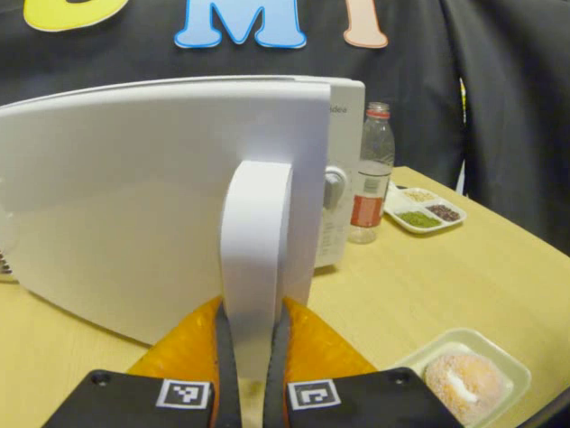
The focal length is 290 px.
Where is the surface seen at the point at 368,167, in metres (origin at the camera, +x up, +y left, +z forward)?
(0.071, -0.118, 0.389)

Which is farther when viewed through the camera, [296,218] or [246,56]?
[246,56]

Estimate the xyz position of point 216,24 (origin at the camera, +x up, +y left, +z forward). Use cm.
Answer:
(53.0, 15.8, 55.6)

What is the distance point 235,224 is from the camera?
9.9cm

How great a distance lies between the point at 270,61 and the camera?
0.652 metres

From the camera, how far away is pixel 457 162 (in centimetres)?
97.8

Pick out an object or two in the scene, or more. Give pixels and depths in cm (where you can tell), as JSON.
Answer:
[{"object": "red label", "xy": [368, 211], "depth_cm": 42.6}, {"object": "shallow white rectangular tray", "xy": [512, 365]}, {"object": "boxy white microwave oven", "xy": [160, 202], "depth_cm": 12.5}]

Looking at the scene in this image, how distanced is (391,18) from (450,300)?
3.184 feet

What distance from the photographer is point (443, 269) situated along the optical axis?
40.1 centimetres

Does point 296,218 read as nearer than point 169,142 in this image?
No

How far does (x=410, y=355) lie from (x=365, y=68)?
853 millimetres

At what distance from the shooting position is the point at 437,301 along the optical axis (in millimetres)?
340

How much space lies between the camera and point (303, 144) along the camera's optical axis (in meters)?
0.113

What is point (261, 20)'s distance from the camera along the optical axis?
59.3 centimetres

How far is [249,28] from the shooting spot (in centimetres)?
59.1

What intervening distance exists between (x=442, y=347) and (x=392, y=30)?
3.306 feet

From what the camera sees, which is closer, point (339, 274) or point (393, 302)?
point (393, 302)

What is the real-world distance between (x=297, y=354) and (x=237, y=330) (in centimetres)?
3.7
